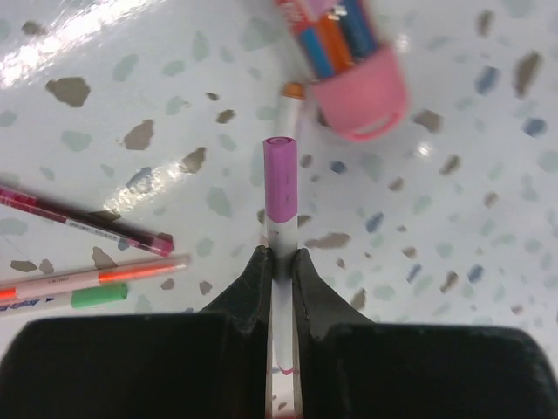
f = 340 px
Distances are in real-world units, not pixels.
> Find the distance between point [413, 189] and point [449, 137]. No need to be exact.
4 cm
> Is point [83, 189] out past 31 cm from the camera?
no
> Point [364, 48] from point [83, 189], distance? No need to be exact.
17 cm
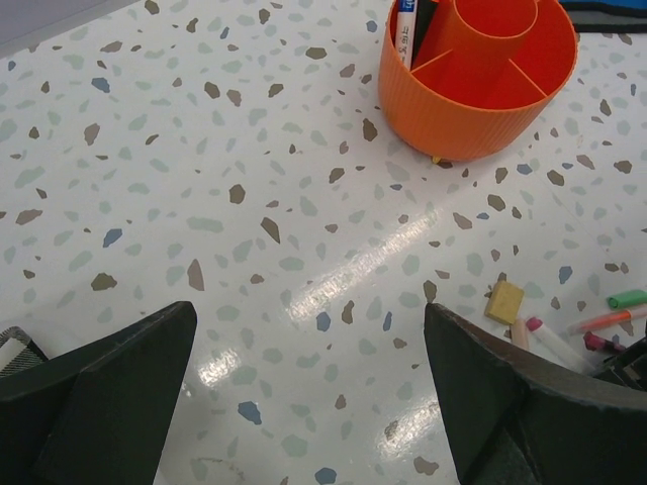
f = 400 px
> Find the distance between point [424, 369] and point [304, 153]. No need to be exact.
22 cm
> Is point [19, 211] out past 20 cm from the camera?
yes
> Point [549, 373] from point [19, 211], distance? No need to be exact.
40 cm
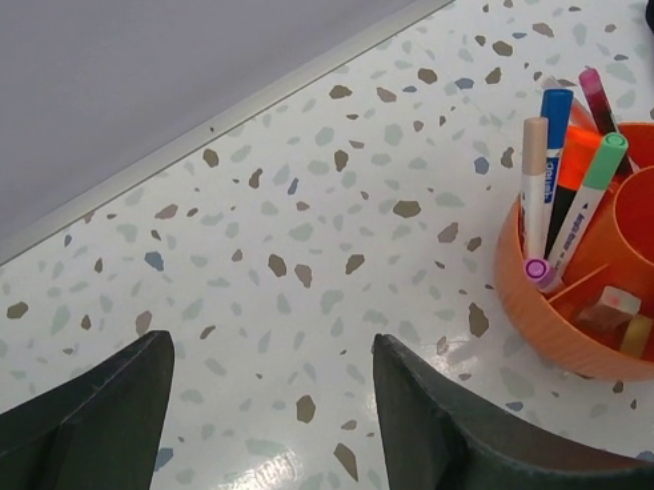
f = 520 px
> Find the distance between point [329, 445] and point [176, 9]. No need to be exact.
34 cm
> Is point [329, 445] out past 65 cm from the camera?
no
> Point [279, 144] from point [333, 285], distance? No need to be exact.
14 cm
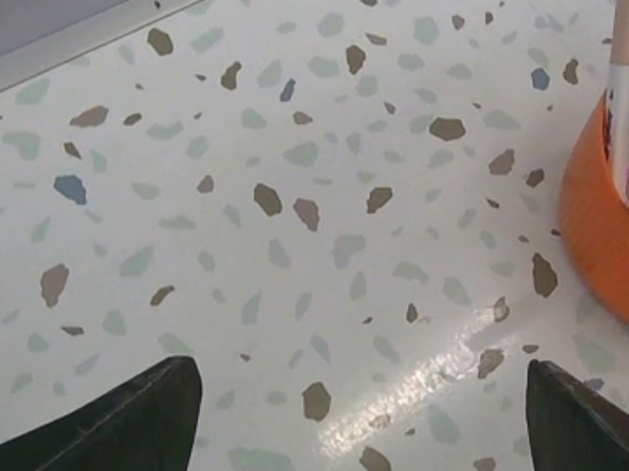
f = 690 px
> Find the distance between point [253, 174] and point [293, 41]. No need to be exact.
9 cm
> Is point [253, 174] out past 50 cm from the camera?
no
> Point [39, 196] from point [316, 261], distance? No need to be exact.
15 cm
